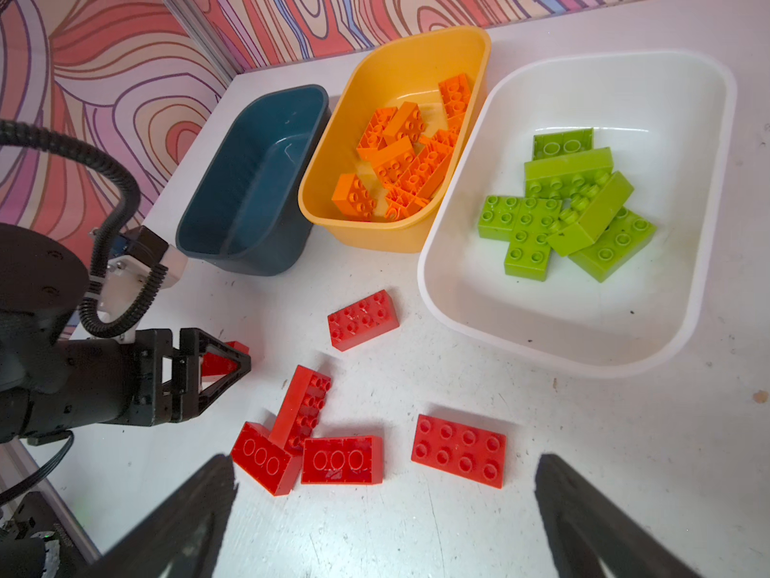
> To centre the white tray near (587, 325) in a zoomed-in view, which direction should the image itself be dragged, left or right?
left
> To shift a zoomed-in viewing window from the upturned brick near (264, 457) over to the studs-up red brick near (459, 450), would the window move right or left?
right
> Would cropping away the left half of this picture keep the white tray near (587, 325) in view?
yes
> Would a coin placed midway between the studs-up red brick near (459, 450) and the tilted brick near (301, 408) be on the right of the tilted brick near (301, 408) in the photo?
yes
